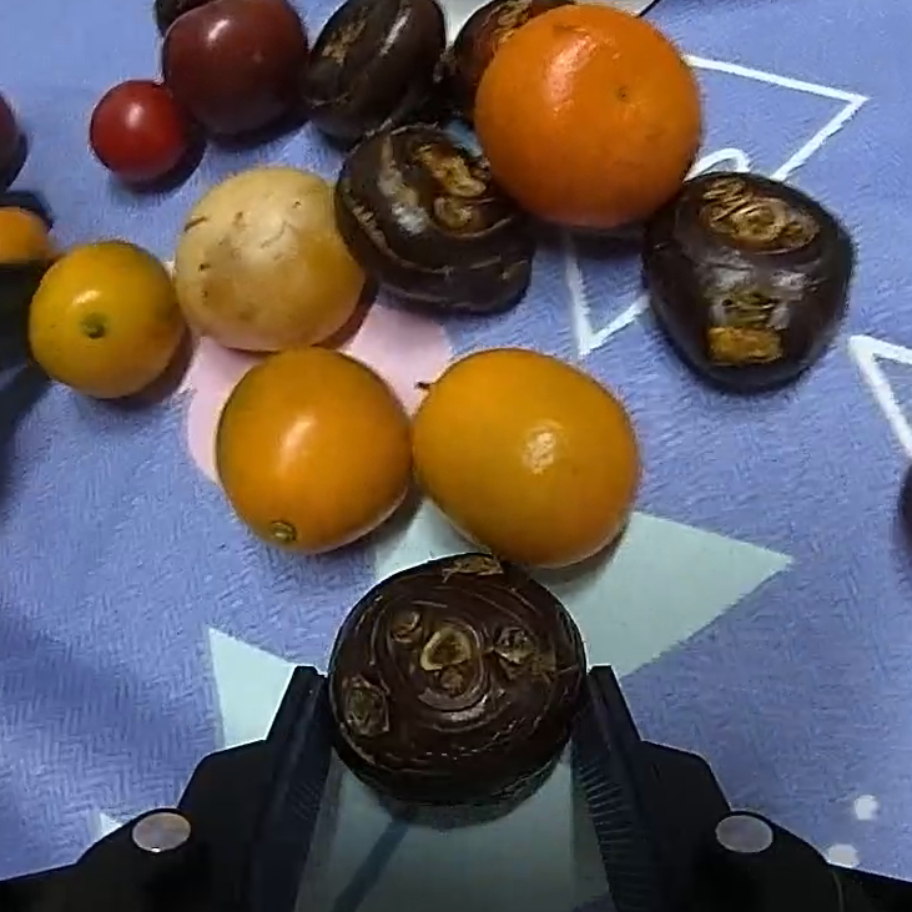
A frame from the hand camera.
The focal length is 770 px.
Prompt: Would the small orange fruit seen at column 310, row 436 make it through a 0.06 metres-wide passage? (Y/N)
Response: Y

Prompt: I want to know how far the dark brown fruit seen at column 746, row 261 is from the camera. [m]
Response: roughly 0.128 metres

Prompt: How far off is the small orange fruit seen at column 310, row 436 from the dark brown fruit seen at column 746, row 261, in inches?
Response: roughly 3.3 inches

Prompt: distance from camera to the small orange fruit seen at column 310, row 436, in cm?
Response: roughly 12.5 centimetres

